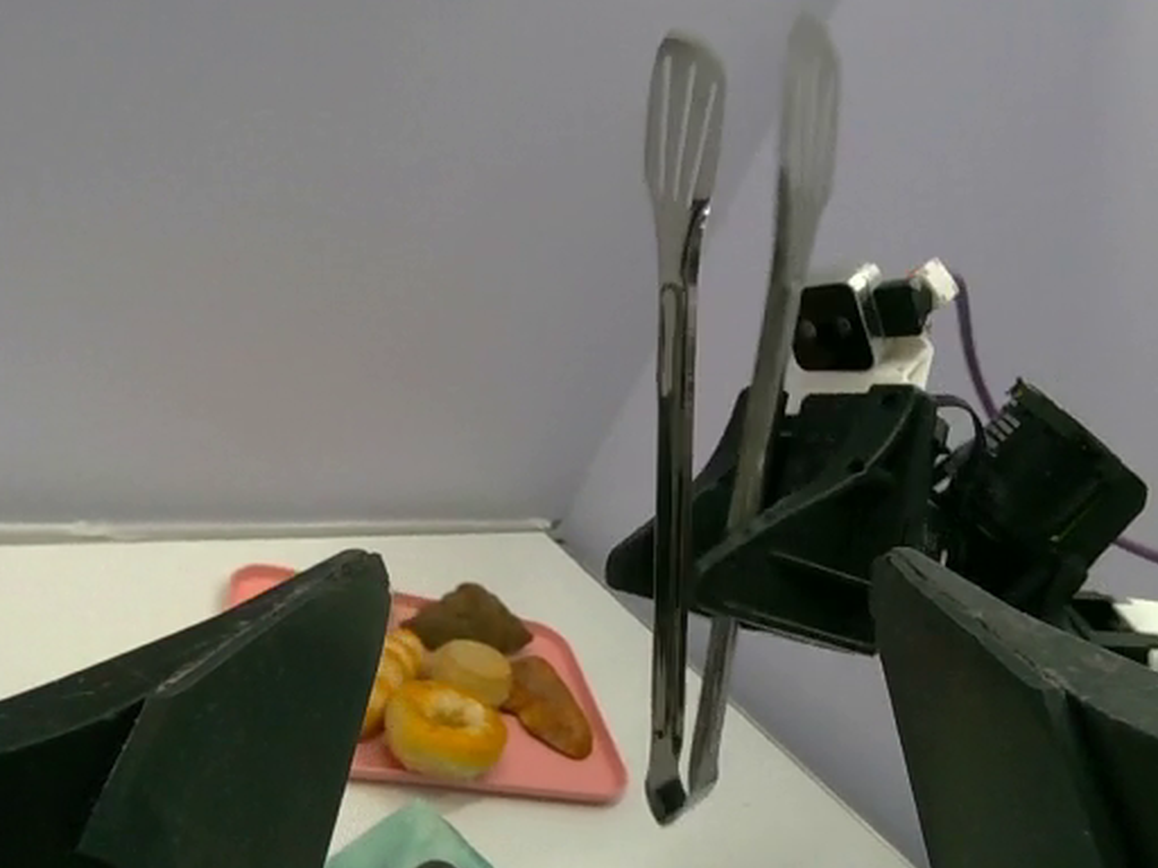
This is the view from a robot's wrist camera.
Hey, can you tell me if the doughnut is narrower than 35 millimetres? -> nope
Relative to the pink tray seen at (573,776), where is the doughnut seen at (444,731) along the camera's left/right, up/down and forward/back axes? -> left 76 millimetres, then up 65 millimetres, then back 100 millimetres
